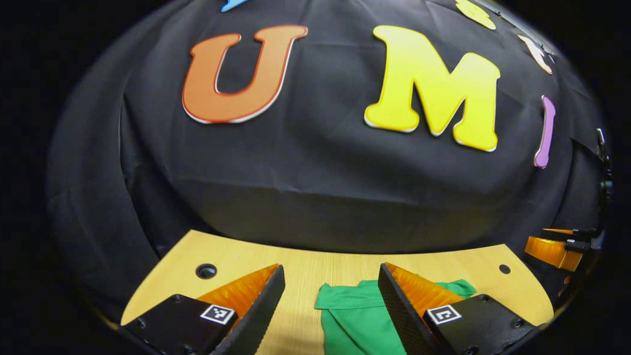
Prompt: Find the depth of the table located at [324, 260]. No need to be exact.
Response: 40 centimeters

Prompt: How far does the shirt located at [360, 332] lie from the point of view of this shot? No need to be exact.
Response: 21 centimeters

Prompt: Compared with point [367, 228], is point [431, 101] farther from the camera? Write 1 for yes and 0 for no.
Response: 0

Prompt: Range to point [324, 155]? No need to be exact.
Response: 36 centimeters

Prompt: So how far is the table located at [324, 260] from the shirt located at [360, 332]? No need to be exact.
Response: 21 centimeters

Prompt: Is point [389, 51] less than 60 centimeters away from where the picture was taken? Write 1 for yes and 0 for no.
Response: 1

Prompt: please estimate depth for point [375, 265]
No need to be exact.
Response: 38 centimeters

